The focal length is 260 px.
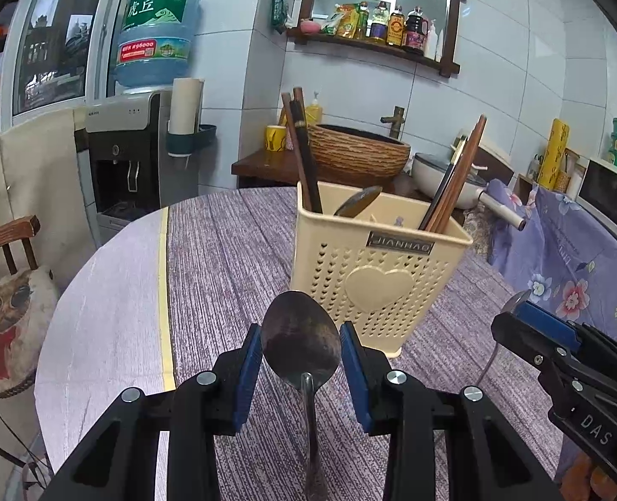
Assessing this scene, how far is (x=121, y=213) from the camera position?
732 mm

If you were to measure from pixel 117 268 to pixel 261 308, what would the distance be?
21.8 centimetres

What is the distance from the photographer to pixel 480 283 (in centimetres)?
41.3

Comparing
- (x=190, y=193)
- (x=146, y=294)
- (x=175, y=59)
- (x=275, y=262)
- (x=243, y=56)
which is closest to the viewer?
(x=146, y=294)

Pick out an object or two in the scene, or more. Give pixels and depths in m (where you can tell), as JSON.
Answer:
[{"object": "cream perforated utensil holder", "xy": [369, 274], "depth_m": 0.189}, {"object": "wooden chair", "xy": [3, 249]}, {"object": "dark metal spoon", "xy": [301, 338], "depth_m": 0.106}, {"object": "round table", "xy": [224, 253], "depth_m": 0.366}]

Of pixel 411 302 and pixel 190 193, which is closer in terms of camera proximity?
pixel 411 302

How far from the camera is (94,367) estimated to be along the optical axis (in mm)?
172

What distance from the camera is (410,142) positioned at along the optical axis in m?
1.067

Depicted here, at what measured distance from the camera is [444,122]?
3.221 feet

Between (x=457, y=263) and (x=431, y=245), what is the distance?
3.6 cm

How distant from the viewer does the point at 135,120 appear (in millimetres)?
528

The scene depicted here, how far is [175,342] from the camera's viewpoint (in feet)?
0.747

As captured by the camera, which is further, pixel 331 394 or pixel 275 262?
pixel 275 262

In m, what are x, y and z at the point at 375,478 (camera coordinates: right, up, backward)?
(0.056, -0.182, -0.144)

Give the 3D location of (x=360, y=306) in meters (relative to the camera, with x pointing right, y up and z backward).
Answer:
(0.043, -0.046, -0.210)

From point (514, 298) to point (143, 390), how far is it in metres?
0.296

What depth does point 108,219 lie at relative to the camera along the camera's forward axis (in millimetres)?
714

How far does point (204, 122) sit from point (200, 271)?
0.707 meters
